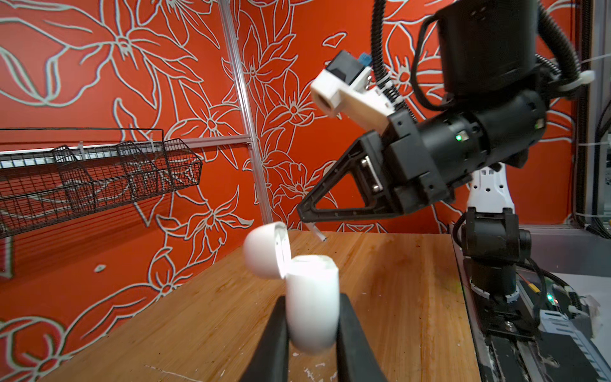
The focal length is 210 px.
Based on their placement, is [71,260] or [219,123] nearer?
[71,260]

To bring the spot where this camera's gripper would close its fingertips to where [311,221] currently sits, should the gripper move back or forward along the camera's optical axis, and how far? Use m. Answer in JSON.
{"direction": "forward", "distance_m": 0.090}

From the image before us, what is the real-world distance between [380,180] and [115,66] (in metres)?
0.747

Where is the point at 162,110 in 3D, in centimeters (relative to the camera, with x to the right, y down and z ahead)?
(-45.5, -21.0, 65.8)

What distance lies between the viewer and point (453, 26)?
15.1 cm

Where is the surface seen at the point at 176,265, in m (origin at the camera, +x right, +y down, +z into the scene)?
(-0.419, 0.238, 0.667)

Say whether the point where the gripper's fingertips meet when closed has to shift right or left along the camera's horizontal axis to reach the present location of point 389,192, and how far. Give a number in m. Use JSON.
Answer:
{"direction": "right", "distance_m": 0.061}

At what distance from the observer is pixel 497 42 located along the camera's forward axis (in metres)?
0.140

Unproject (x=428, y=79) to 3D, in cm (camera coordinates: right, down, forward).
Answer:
(34.9, -28.9, 63.6)

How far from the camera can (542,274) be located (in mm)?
365

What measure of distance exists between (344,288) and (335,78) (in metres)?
0.431

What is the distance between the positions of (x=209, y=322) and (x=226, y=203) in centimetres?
44.9

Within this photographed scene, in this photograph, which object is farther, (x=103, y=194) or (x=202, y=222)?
(x=202, y=222)

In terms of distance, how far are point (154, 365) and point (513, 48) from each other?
2.032ft

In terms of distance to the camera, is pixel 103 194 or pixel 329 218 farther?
pixel 103 194

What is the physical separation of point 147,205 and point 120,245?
4.38 inches

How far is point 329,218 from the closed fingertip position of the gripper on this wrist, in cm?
9.1

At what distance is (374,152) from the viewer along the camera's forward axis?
0.551ft

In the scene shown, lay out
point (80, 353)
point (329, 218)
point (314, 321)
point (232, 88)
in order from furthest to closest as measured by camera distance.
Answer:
1. point (232, 88)
2. point (80, 353)
3. point (329, 218)
4. point (314, 321)

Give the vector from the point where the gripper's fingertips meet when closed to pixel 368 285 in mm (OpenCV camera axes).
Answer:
(132, 162, 385)

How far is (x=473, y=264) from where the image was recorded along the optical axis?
39.8 centimetres

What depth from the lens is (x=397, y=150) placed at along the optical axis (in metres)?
0.147

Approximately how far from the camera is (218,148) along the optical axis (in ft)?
2.727

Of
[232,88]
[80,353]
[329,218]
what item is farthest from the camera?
[232,88]

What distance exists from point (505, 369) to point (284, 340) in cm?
37.8

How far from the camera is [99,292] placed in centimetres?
51.2

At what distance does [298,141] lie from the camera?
34.70 inches
